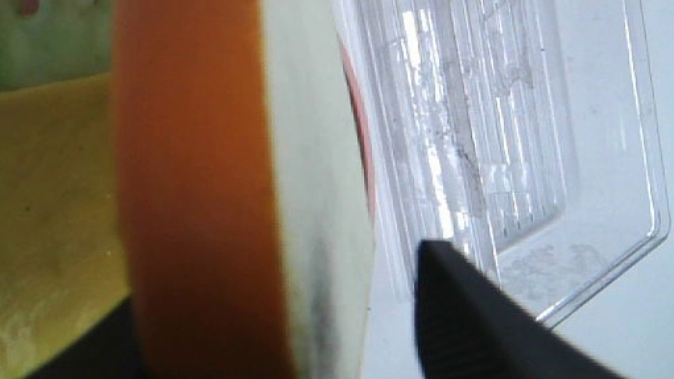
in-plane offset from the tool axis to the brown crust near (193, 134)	Left: 1 centimetre; up: 5 centimetres.
